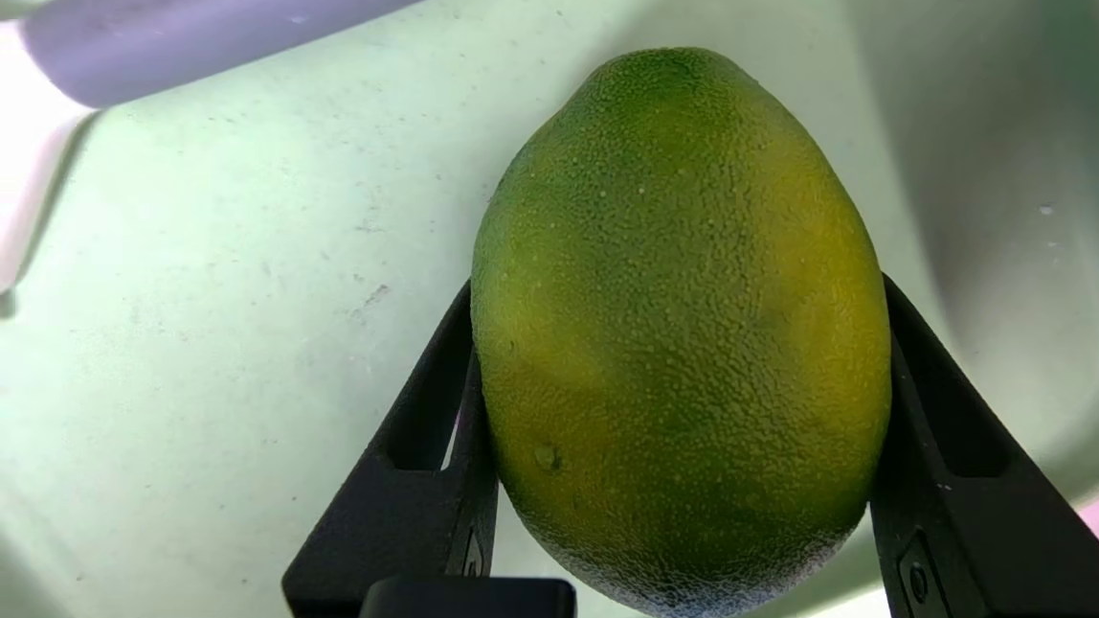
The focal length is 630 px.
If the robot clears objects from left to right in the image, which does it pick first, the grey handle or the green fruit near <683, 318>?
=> the grey handle
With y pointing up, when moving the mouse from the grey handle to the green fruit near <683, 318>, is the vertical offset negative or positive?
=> negative
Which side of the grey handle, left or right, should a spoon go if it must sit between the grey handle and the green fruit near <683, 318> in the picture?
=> right
